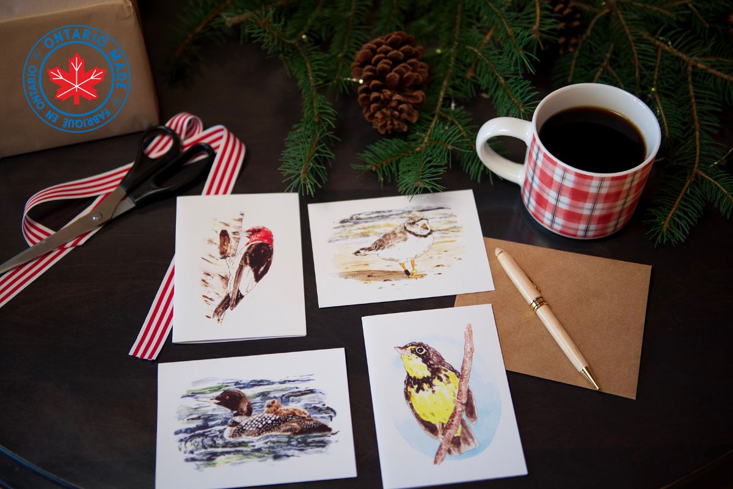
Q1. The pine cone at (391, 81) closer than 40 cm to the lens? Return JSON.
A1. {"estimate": false}

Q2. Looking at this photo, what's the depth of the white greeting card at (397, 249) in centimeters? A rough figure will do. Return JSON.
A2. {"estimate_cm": 73}

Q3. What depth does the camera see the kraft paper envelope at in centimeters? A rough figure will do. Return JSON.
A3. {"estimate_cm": 70}

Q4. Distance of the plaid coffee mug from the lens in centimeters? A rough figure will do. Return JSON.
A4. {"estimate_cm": 68}

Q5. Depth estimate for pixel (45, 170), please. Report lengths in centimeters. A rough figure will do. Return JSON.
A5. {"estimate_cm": 76}

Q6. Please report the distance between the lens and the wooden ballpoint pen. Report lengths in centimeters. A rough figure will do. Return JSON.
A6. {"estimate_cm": 69}

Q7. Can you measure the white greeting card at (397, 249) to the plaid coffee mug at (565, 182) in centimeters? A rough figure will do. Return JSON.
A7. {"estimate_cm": 14}

